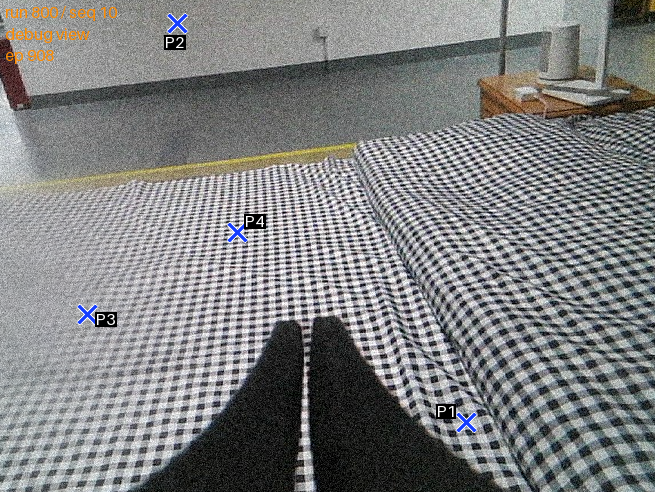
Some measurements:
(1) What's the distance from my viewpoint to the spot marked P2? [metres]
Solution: 4.26
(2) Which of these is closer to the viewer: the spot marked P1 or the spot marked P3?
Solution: spot marked P1
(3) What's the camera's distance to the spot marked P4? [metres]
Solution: 1.16
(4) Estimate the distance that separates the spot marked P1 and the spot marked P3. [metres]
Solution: 0.62
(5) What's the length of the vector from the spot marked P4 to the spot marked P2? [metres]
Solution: 3.66
